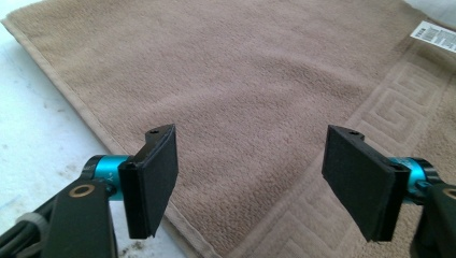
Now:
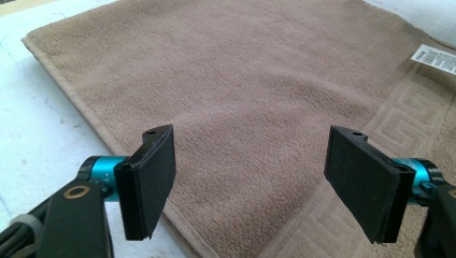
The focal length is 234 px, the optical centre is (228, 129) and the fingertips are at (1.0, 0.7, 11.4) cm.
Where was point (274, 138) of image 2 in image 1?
[265, 119]
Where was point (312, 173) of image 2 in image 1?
[303, 155]
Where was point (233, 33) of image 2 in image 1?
[225, 15]
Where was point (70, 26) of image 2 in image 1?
[52, 7]
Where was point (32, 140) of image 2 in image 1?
[14, 124]
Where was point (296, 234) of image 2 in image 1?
[285, 216]
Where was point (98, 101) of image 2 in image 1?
[82, 84]
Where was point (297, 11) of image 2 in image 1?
out of view
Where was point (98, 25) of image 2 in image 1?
[83, 6]
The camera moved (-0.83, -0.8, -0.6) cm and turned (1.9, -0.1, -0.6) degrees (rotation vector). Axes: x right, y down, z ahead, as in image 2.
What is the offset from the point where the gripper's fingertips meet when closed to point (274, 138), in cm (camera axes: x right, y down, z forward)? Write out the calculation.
Same point in image 1: (265, 119)
Lens distortion: small, but the parallax is too slight for a reliable depth
Depth ≈ 18.8 cm
Right of the camera = (x - centre x) * depth / focal length = (274 - 228) * 18.8 / 234 = 3.7 cm
Down from the camera = (y - centre y) * depth / focal length = (138 - 129) * 18.8 / 234 = 0.7 cm
From the fingertips = (right, down, depth) - fingertips = (3.7, 0.7, 18.8) - (1.0, 0.7, 11.4) = (2.7, 0.0, 7.4) cm
Between the fingers? no
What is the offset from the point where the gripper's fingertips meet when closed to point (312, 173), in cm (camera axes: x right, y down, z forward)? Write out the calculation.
Same point in image 1: (303, 155)
Lens distortion: small
Without the rotation = (303, 155) rotated by (-1.9, 0.1, 0.6) degrees = (303, 164)
Shift in x = 303 - 312 = -9 px, too small to triangulate
Depth ≈ 17.2 cm
Right of the camera = (x - centre x) * depth / focal length = (312 - 228) * 17.2 / 234 = 6.2 cm
Down from the camera = (y - centre y) * depth / focal length = (173 - 129) * 17.2 / 234 = 3.2 cm
From the fingertips = (right, down, depth) - fingertips = (6.2, 3.2, 17.2) - (1.0, 0.7, 11.4) = (5.2, 2.5, 5.8) cm
Between the fingers? no
